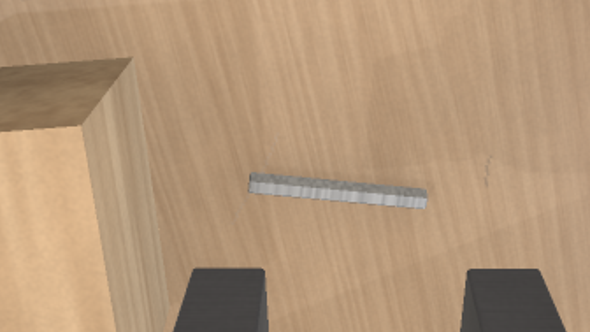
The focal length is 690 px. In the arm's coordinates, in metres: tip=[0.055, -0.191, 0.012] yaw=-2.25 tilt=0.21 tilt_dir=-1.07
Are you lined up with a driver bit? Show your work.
Driver bit: at (338, 190)
Where the gripper would land: (337, 184)
Offset right in the image ≈ 0.000 m
Offset up in the image ≈ 0.000 m
Image right, in the arm's axes = (cos(yaw), sin(yaw)) = (cos(-2.25), sin(-2.25)) = (-0.628, -0.778)
Image up, in the arm's axes = (-sin(yaw), cos(yaw)) = (0.778, -0.628)
Move = offset right × image right + offset up × image up = 0.000 × (-0.628, -0.778) + 0.000 × (0.778, -0.628) = (0.000, 0.000) m
New position = tip + move = (0.055, -0.191) + (0.000, 0.000) = (0.055, -0.191) m
Length of the move = √(0.000² + 0.000²) = 0.000 m
Lined up (within 0.02 m)? 0.000 < 0.02, so yes
